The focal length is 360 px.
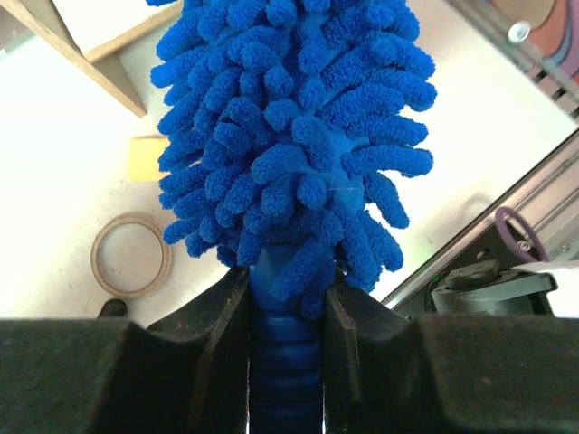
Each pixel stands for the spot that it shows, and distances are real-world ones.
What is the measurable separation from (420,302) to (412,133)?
0.31m

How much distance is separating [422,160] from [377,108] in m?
0.02

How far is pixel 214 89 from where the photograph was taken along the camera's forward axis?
0.10 metres

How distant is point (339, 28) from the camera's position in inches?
3.98

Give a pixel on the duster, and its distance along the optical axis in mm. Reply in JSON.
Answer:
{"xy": [289, 136], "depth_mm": 104}

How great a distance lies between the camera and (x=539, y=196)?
0.39 metres

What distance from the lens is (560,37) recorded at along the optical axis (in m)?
0.42

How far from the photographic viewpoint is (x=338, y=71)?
10.0 centimetres

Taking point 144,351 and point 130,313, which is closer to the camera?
point 144,351

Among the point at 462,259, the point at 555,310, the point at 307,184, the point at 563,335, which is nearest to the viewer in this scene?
the point at 563,335

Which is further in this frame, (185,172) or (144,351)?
(185,172)

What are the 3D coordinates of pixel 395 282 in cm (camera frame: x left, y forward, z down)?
(-11.5, 38.5, 7.2)

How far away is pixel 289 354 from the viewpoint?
10.3 cm

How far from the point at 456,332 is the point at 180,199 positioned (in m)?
0.10

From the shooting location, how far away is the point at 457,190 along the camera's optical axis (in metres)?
0.39

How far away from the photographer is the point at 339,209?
107 mm

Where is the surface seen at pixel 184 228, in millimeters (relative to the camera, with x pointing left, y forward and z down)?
(37, 125, 4)

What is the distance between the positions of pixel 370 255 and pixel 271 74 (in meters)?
0.06
